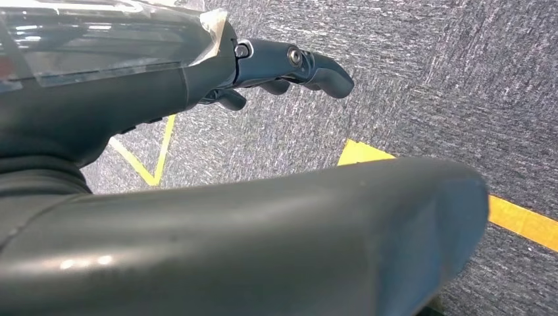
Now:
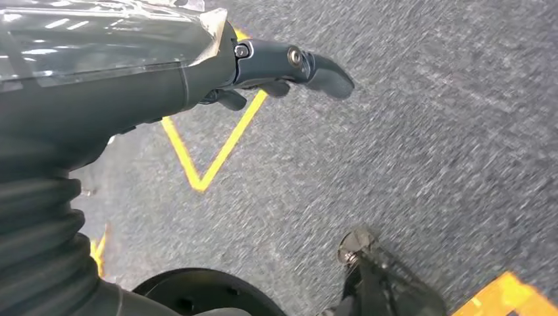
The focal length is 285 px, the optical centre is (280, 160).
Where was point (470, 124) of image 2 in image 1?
[405, 66]
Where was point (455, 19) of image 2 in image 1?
out of view
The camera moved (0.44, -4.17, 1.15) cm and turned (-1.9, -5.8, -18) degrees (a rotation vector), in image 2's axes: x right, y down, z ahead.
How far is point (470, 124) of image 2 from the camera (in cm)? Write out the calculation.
Match in image 1: (405, 66)
Lens distortion: small
Without the rotation = (405, 66) rotated by (1.9, 5.8, 18) degrees = (469, 101)
Parallax in y = 101 − 124 = -23 px
Pixels from centre = 101 − 160 = -59 px
Depth = (focal length × move down − pixels from centre × move ahead) ÷ parallax = (285 × (-4.17) − (-59) × 1.15) ÷ (-23) = (-1188.45 − (-67.85)) ÷ (-23) = -1120.6 ÷ (-23) = 48.7 cm
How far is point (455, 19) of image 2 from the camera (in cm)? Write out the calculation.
Match in image 1: out of view, so can't triangulate
Estimated depth ≈ 53.3 cm
